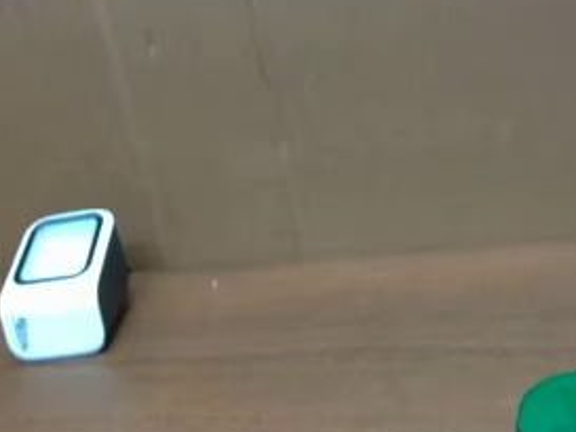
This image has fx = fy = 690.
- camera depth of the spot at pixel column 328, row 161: 63.4 cm
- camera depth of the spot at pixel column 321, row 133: 62.4 cm
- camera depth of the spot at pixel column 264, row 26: 59.6 cm
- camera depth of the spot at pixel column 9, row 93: 68.3 cm
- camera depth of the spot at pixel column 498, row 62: 56.7 cm
